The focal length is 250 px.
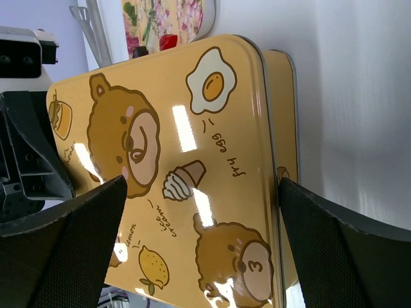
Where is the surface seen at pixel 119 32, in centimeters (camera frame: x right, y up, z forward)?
(-15.8, 21.9, 45.1)

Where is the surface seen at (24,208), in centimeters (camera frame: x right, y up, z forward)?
(-17.6, -5.3, 24.1)

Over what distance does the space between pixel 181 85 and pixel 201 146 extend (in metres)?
0.035

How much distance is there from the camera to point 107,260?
12.2 cm

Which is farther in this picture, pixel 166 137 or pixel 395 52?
pixel 166 137

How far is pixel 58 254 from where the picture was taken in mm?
82

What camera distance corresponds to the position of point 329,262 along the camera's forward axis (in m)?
0.090

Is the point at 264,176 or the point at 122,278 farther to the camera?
the point at 122,278

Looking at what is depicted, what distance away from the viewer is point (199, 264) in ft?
0.526

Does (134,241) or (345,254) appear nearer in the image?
(345,254)

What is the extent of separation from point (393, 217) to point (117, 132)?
17.1 centimetres

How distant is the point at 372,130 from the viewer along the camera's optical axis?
0.423 feet

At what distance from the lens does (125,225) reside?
190 mm

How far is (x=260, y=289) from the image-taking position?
143 mm

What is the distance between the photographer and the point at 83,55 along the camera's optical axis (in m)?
0.777

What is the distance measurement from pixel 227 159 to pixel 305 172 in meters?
0.064
